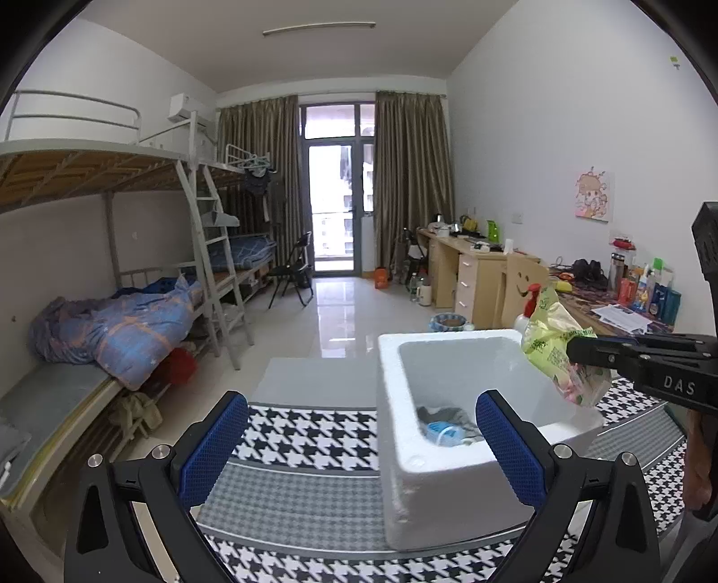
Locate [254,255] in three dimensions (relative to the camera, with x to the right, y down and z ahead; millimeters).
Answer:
(-1233, -655, 2983)

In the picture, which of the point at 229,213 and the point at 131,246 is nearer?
the point at 131,246

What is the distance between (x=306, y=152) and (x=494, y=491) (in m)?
4.132

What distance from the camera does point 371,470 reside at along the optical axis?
0.309 m

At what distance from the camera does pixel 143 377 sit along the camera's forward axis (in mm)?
906

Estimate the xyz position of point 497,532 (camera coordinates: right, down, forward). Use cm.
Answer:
(14.9, 24.1, 20.2)

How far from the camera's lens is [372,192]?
143.07 inches

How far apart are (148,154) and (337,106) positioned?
3.181 m

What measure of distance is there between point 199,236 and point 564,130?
8.216 ft

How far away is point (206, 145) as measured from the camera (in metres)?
2.919

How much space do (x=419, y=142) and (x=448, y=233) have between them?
1.562m

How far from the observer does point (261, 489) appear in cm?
27.1

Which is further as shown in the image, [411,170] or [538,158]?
[411,170]

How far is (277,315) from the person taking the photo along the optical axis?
2716 millimetres

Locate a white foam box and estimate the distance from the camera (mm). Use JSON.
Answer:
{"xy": [430, 489], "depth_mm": 148}

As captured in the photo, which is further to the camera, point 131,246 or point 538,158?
point 131,246

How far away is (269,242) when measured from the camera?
3.390 meters

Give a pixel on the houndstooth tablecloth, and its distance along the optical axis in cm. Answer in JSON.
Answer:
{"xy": [310, 435], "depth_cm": 36.7}

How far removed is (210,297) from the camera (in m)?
1.791
